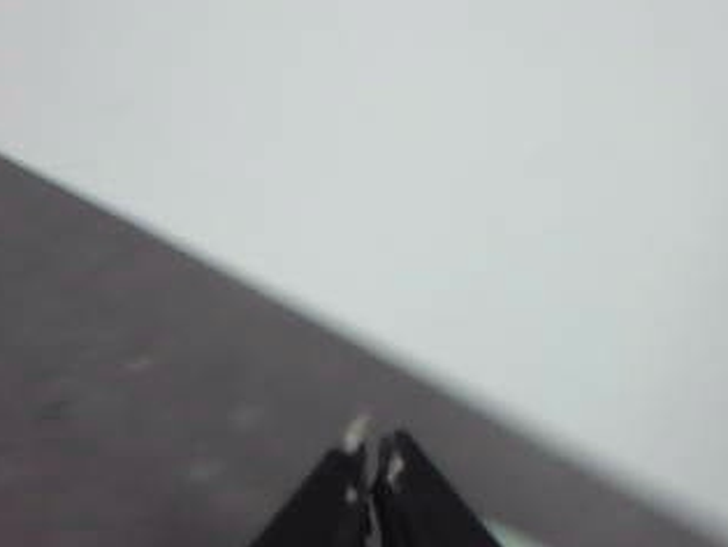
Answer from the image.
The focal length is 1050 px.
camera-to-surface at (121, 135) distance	0.71 m.
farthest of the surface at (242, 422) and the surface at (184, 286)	The surface at (184, 286).
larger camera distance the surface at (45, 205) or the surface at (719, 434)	The surface at (719, 434).
